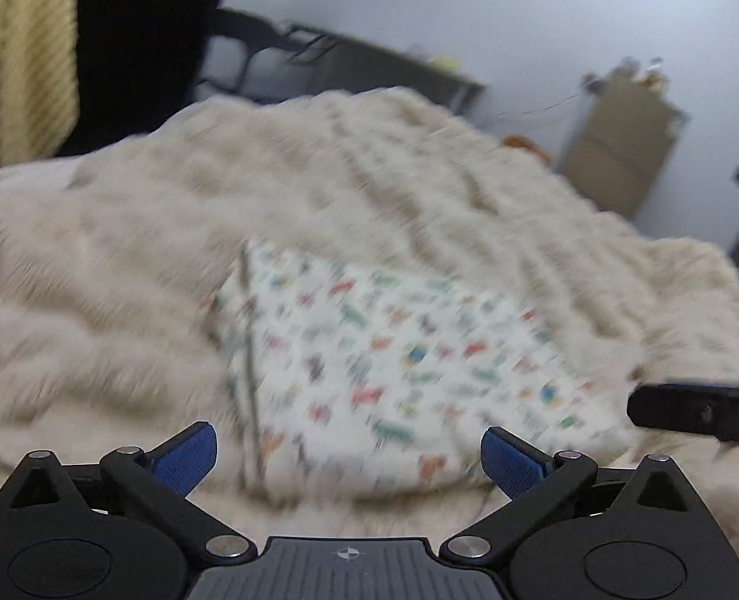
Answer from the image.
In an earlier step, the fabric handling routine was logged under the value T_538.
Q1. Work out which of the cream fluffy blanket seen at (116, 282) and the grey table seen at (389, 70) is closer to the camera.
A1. The cream fluffy blanket

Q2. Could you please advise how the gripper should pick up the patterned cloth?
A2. Pinch a folded edge gently.

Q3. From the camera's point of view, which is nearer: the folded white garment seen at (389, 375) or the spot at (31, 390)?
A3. The spot at (31, 390)

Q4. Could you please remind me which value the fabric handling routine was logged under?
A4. T_538

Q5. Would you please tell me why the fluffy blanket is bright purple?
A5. It isn't purple; it's cream.

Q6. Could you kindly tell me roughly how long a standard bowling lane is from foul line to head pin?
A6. About 18 metres (60 feet).

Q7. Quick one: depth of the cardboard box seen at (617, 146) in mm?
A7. About 1296 millimeters

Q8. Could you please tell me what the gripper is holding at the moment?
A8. The gripper is not holding anything; its fingers are open.

